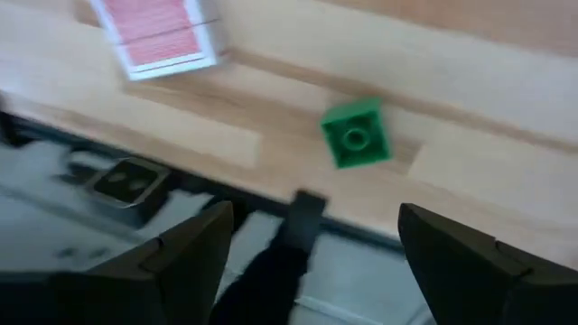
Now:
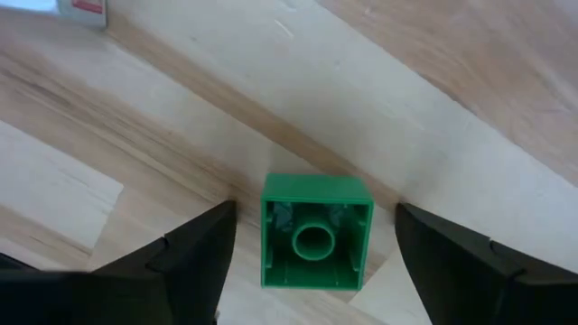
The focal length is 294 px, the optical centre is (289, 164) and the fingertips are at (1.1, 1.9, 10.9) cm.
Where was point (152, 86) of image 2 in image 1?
[261, 79]
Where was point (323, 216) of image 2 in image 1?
[360, 123]
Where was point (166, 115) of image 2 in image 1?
[272, 91]
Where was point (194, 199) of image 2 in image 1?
[296, 132]
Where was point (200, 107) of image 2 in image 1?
[287, 82]
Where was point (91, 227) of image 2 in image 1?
[249, 157]
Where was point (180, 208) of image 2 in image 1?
[291, 138]
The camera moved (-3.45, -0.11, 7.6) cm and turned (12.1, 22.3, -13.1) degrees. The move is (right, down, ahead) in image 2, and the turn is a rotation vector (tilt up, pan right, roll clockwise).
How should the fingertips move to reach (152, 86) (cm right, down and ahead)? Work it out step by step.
Same point in image 1: (261, 79)
Lens distortion: small
Corrected for the turn = (261, 79) rotated by (-12.1, -22.3, 13.1) degrees = (154, 120)
Shift in y = 120 - 86 = 34 px
Pixels from centre = 120 - 164 = -44 px
Depth = (focal length * move down - pixels from centre * move ahead) / shift = (294 * (-0.11) - (-44) * 7.6) / 34 = (-32.34 - (-334.4)) / 34 = 302.06 / 34 = 8.9 cm
Right of the camera = (x - centre x) * depth / focal length = (152 - 289) * 8.9 / 294 = -4.1 cm
Down from the camera = (y - centre y) * depth / focal length = (86 - 164) * 8.9 / 294 = -2.4 cm
Offset = (right, down, depth) - fingertips = (-4.1, -2.4, 8.9) - (1.1, 1.9, 10.9) = (-5.2, -4.3, -2.0) cm
Between the fingers? no
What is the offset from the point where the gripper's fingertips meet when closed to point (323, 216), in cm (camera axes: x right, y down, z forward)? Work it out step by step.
Same point in image 1: (360, 123)
Lens distortion: small
Corrected for the turn = (360, 123) rotated by (-12.1, -22.3, 13.1) degrees = (245, 190)
Shift in x = 245 - 323 = -78 px
Pixels from centre = 245 - 289 = -44 px
Depth = (focal length * move right - pixels from centre * move ahead) / shift = (294 * (-3.45) - (-44) * 7.6) / (-78) = (-1014.3 - (-334.4)) / (-78) = -679.9 / (-78) = 8.7 cm
Right of the camera = (x - centre x) * depth / focal length = (323 - 289) * 8.7 / 294 = 1.0 cm
Down from the camera = (y - centre y) * depth / focal length = (216 - 164) * 8.7 / 294 = 1.5 cm
Offset = (right, down, depth) - fingertips = (1.0, 1.5, 8.7) - (1.1, 1.9, 10.9) = (-0.1, -0.4, -2.2) cm
Between the fingers? maybe
